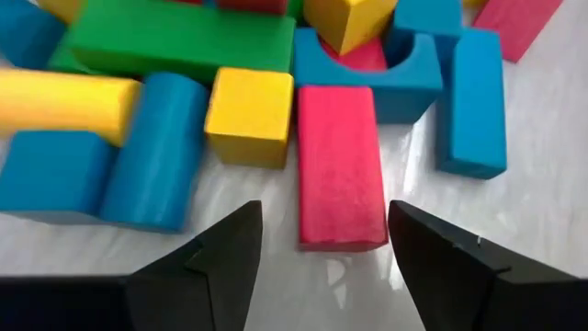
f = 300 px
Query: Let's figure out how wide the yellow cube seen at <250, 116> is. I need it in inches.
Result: Just about 1.2 inches.
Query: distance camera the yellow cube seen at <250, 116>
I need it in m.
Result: I'd estimate 0.111 meters.
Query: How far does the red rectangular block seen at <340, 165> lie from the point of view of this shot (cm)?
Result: 10.6 centimeters, roughly.
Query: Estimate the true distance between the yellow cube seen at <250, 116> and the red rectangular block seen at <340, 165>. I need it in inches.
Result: Straight line: 1.5 inches.
